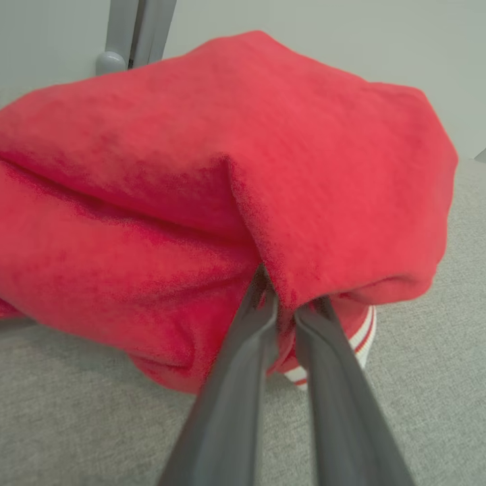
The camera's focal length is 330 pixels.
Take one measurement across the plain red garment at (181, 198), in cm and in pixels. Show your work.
True size ≈ 14.2 cm
Opposite edges: (145, 373), (214, 40)
Apparent size = √((214 − 145)² + (373 − 40)²) = 340 px
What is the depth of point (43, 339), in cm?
13.4
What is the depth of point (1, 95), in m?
0.207
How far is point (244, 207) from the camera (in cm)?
9.5
